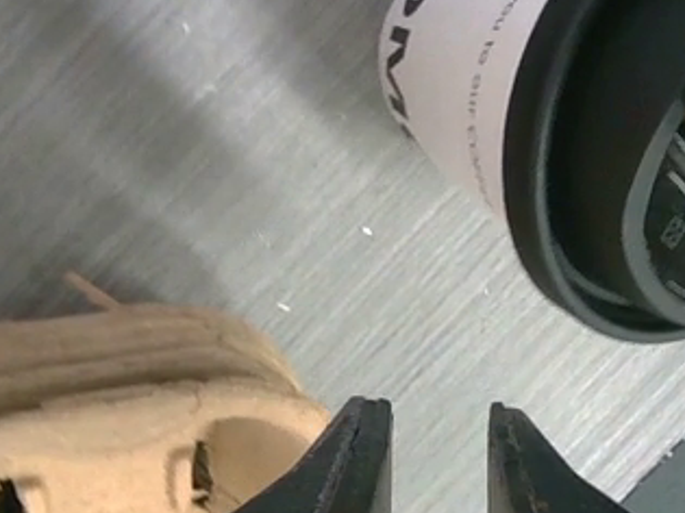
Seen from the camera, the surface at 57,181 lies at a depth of 24 centimeters.
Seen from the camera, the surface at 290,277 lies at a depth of 27 centimeters.
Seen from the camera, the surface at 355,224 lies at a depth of 27 centimeters.
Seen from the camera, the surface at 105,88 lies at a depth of 23 centimeters.
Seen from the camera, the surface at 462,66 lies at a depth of 17 centimeters.
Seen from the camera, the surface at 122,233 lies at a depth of 25 centimeters.
